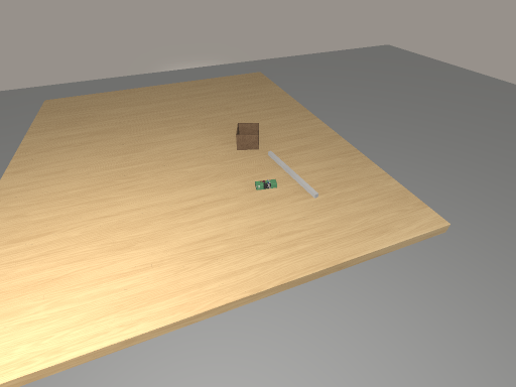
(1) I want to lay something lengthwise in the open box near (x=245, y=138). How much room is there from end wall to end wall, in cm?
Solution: 7.4cm
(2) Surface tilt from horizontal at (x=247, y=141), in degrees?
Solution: 90 deg
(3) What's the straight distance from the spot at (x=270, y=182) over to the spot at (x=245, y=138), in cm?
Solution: 20.0cm
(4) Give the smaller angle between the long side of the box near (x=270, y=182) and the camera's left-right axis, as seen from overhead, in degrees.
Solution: 10 deg
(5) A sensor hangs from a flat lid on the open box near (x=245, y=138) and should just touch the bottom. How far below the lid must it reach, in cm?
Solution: 4.9cm
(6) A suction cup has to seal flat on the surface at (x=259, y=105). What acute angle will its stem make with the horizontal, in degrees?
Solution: 90 deg
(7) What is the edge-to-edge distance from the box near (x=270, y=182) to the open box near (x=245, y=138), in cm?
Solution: 17.3cm
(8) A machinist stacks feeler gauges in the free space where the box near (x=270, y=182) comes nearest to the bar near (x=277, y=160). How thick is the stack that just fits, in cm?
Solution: 5.3cm
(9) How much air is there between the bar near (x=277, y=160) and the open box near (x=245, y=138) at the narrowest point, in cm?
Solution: 4.1cm
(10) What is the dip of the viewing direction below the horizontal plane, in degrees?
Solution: 40 deg
